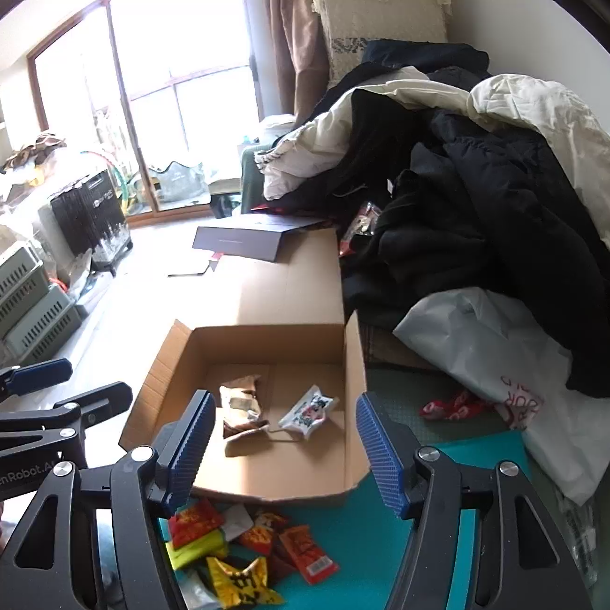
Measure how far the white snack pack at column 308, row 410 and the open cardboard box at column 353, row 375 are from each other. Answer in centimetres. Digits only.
8.3
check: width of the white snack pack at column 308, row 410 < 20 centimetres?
Yes
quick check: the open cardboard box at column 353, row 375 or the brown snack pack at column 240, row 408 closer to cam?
open cardboard box
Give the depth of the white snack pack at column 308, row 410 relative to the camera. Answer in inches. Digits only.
14.3
